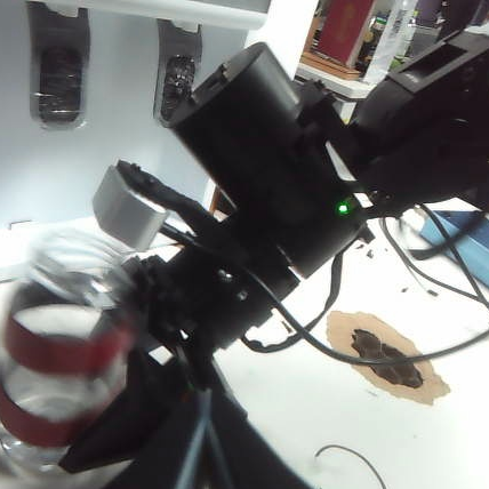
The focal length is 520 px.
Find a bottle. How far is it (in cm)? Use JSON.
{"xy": [69, 330], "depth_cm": 25.8}
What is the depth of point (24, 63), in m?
0.38
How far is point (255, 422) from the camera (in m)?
0.39
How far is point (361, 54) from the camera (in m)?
1.85
